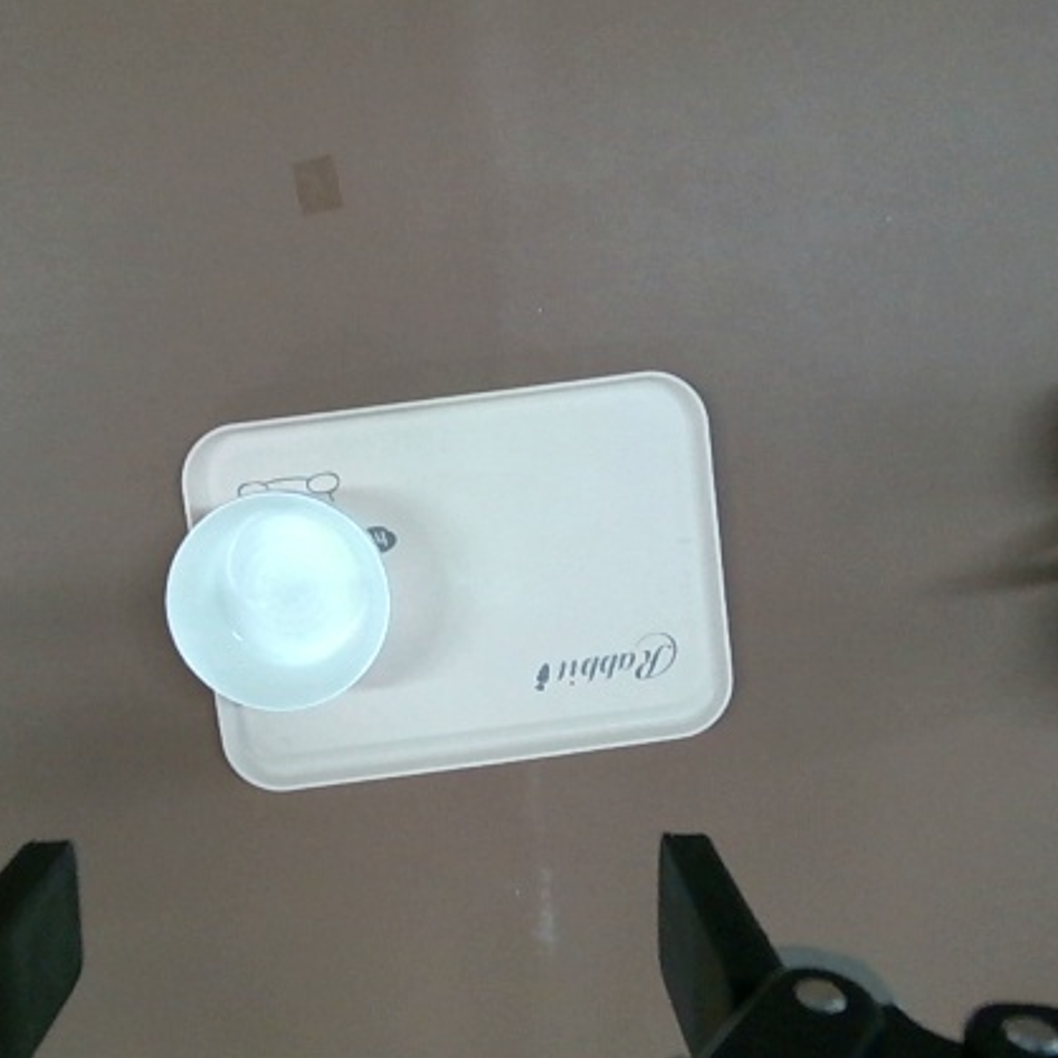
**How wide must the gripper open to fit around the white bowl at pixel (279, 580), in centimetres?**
11.8 centimetres.

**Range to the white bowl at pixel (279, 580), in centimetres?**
56.1 centimetres.

